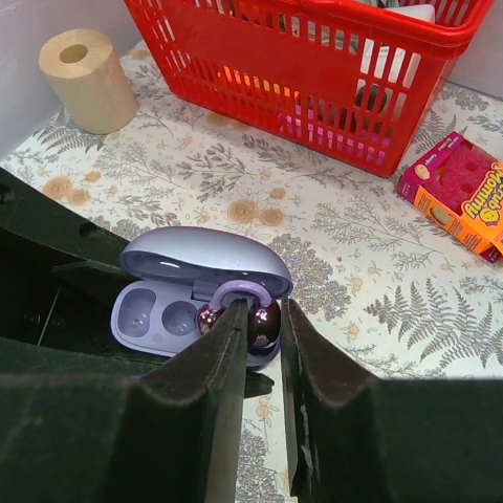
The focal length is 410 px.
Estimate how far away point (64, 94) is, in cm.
58.2
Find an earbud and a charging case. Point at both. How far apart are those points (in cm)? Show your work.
Earbud: at (263, 314), depth ≈ 14.2 cm
Charging case: at (181, 264), depth ≈ 14.5 cm
Offset across the image ≈ 3.3 cm
Depth offset = 14.5 − 14.2 = 0.3 cm
Distance = √(offset across the image² + depth offset²) = √(3.3² + 0.3²) = 3.3 cm
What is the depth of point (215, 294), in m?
0.147
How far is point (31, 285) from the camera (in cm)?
16.3
